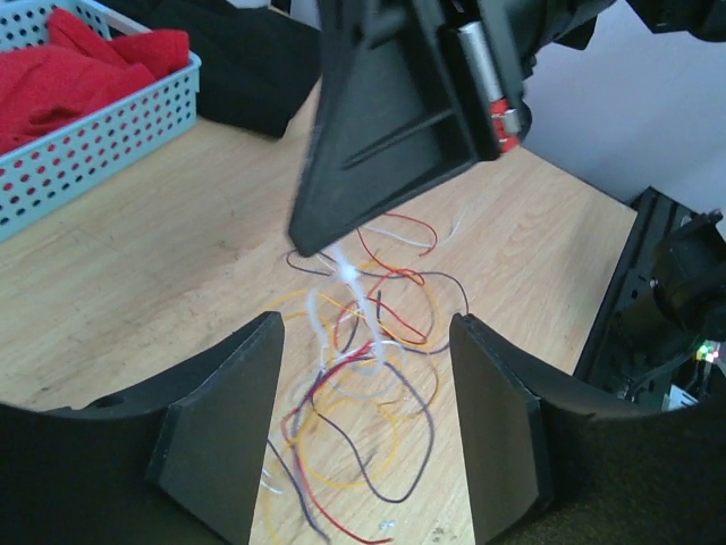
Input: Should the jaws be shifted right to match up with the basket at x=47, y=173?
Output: no
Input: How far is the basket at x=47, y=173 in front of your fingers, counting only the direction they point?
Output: I'd say 0.238 m.
